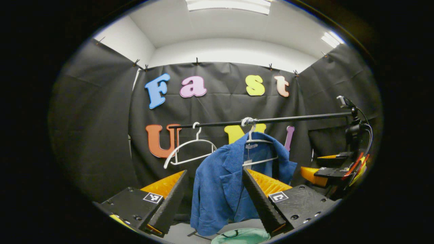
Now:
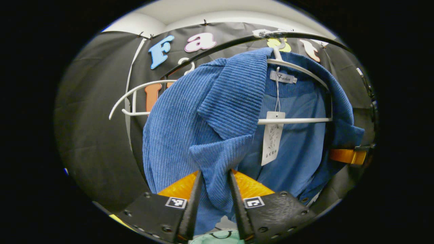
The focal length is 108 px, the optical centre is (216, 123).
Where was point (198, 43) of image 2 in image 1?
[191, 88]
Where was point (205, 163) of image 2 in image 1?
[225, 181]
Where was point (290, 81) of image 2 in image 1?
[254, 146]
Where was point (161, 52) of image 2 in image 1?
[158, 93]
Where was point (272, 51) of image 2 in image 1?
[248, 136]
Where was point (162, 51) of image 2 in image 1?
[160, 92]
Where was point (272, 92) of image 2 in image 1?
[246, 153]
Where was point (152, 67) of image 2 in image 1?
[150, 107]
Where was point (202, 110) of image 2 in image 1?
[223, 165]
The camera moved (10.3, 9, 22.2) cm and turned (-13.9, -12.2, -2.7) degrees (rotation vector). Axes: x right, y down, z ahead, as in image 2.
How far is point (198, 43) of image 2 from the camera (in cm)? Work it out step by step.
Same point in image 1: (191, 88)
Lens distortion: too large to triangulate
Estimated depth ~ 51.9 cm
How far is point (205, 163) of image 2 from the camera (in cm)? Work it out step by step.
Same point in image 1: (225, 181)
Lens distortion: too large to triangulate
Estimated depth ~ 11.0 cm
